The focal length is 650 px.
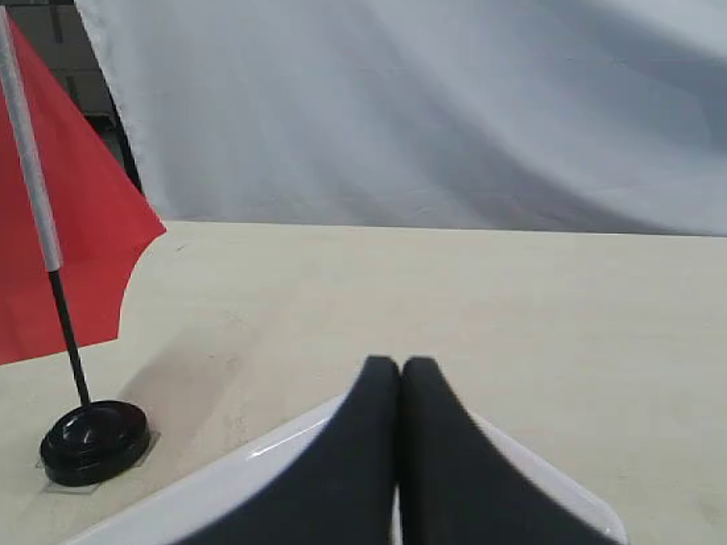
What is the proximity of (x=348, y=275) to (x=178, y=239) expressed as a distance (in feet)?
0.720

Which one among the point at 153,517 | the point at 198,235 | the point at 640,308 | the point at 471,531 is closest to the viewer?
the point at 471,531

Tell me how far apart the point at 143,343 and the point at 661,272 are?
0.456 metres

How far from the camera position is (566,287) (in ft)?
1.883

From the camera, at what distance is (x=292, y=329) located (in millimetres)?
545

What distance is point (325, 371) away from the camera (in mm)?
489

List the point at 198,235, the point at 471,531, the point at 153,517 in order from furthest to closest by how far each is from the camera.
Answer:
the point at 198,235 → the point at 153,517 → the point at 471,531

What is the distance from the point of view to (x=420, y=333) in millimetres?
525

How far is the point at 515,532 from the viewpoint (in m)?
0.065

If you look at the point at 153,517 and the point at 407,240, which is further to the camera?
the point at 407,240

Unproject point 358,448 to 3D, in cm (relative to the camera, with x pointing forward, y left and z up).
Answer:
(8.7, 0.1, -2.3)

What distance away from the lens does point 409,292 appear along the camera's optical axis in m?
0.586

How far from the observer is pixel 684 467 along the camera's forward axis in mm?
379

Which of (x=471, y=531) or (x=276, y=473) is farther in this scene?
(x=276, y=473)

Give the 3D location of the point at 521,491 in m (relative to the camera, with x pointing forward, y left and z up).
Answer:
(0.075, -0.018, -0.025)

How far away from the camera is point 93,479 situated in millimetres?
404

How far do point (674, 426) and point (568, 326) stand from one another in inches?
4.89

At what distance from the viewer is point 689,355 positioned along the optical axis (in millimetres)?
473

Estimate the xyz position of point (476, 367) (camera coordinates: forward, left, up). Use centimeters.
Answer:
(47.7, -8.3, -6.9)

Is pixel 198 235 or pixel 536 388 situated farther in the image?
pixel 198 235

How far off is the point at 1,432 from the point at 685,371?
1.553 feet

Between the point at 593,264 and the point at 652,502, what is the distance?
28.7 centimetres

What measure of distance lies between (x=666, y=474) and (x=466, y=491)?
0.353m
